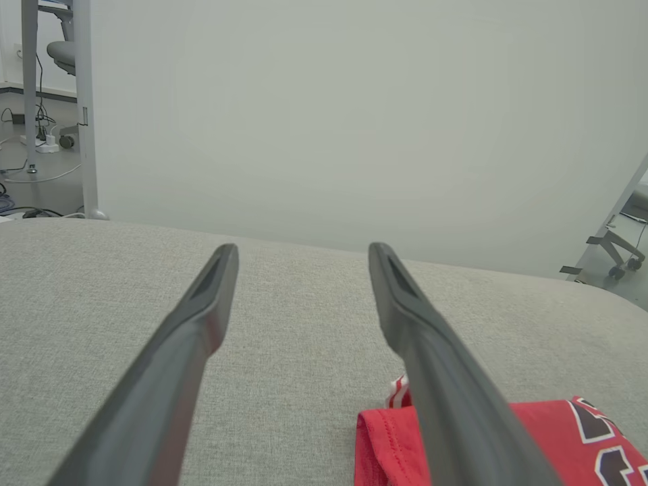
What's the camera depth reading for pixel 347,408?
a. 2182 mm
b. 1080 mm
c. 264 mm
d. 534 mm
Answer: c
Which would the camera see as farther away: pixel 566,146 or the garment located at 383,439?
a. the garment located at 383,439
b. pixel 566,146
Answer: b
Estimate how far from the lens pixel 392,77 is.
a. 612 mm
b. 358 mm
Answer: a
the depth at pixel 5,333?
a. 451 mm
b. 125 mm
c. 65 mm
d. 237 mm
Answer: d
What is the depth value of pixel 318,200?
a. 719 mm
b. 190 mm
c. 1398 mm
d. 369 mm
Answer: a
Please tell me the depth of pixel 408,57 as seen from the camera.
a. 598 mm
b. 341 mm
Answer: a
Determine the distance from the garment located at 383,439 to pixel 408,57.
a. 607 mm
b. 1135 mm
Answer: a
the depth at pixel 150,253?
a. 540 mm
b. 379 mm
Answer: b
